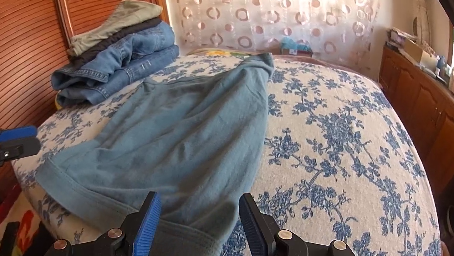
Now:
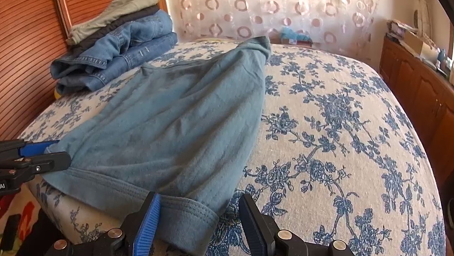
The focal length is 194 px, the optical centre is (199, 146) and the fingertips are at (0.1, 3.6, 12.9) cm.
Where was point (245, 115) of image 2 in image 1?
[248, 139]
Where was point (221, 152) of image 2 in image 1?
[225, 180]
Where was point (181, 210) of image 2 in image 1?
[186, 239]
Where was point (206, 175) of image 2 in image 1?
[211, 205]
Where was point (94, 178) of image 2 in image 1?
[98, 198]
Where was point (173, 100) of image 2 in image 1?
[176, 121]
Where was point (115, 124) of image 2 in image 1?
[117, 143]
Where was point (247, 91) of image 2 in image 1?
[251, 113]
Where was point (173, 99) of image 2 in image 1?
[175, 120]
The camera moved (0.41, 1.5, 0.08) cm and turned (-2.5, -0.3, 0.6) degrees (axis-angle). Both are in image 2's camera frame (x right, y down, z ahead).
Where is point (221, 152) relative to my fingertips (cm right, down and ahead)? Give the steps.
Match in image 1: (225, 180)
Lens distortion: small
Corrected for the turn = (225, 180) rotated by (2.5, 0.3, -0.6) degrees = (226, 171)
Shift in y = 171 − 152 = 19 px
Pixels from centre = 171 − 146 = 25 px
Depth = (focal length × move down − pixels from centre × move ahead) ÷ shift = (194 × 1.5 − 25 × 0.08) ÷ 19 = (291 − 2) ÷ 19 = 289 ÷ 19 = 15.2 cm
Right of the camera = (x − centre x) × depth ÷ focal length = (221 − 199) × 15.2 ÷ 194 = 1.7 cm
Down from the camera = (y − centre y) × depth ÷ focal length = (152 − 146) × 15.2 ÷ 194 = 0.5 cm
Offset = (right, down, depth) − fingertips = (1.7, 0.5, 15.2) − (0.1, 3.6, 12.9) = (1.6, -3.1, 2.3) cm
Between the fingers? no
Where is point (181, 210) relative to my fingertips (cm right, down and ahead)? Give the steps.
Match in image 1: (186, 239)
Lens distortion: too large to triangulate
Depth by eye ≈ 10.9 cm
Right of the camera = (x − centre x) × depth ÷ focal length = (181 − 199) × 10.9 ÷ 194 = -1.0 cm
Down from the camera = (y − centre y) × depth ÷ focal length = (210 − 146) × 10.9 ÷ 194 = 3.6 cm
Offset = (right, down, depth) − fingertips = (-1.0, 3.6, 10.9) − (0.1, 3.6, 12.9) = (-1.1, 0.0, -2.0) cm
Between the fingers? yes
